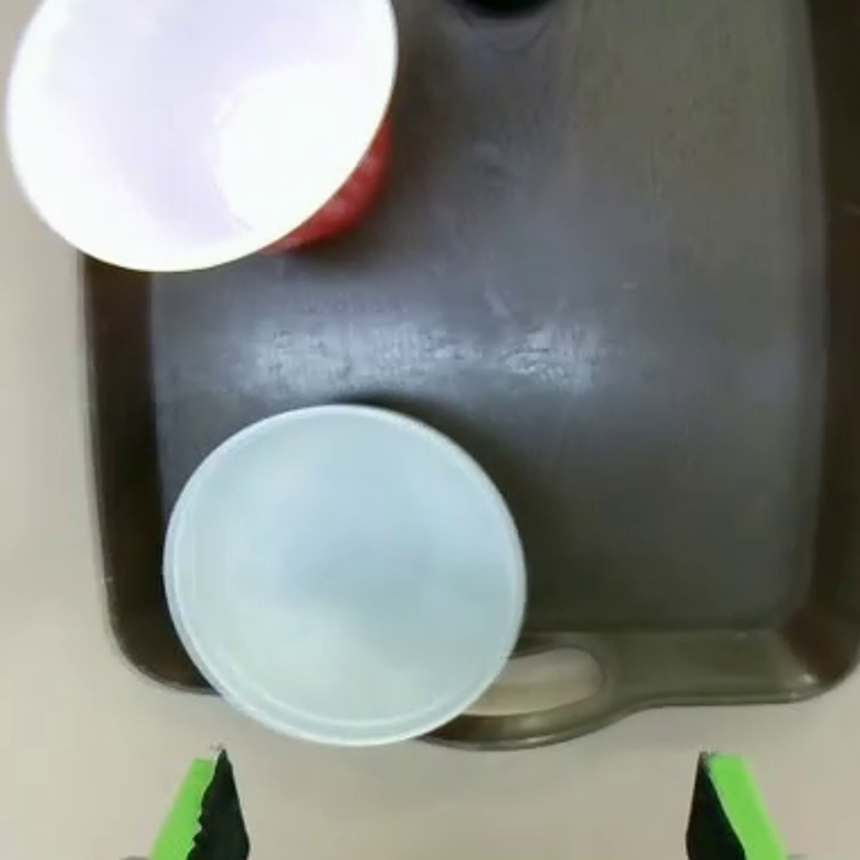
Can you tell me whether the pale grey-blue bowl or the red cup is closer to the camera?
A. the pale grey-blue bowl
B. the red cup
=> B. the red cup
I'm curious how wide the pale grey-blue bowl is.
A. 12 centimetres
B. 25 centimetres
C. 51 centimetres
D. 6 centimetres
=> A. 12 centimetres
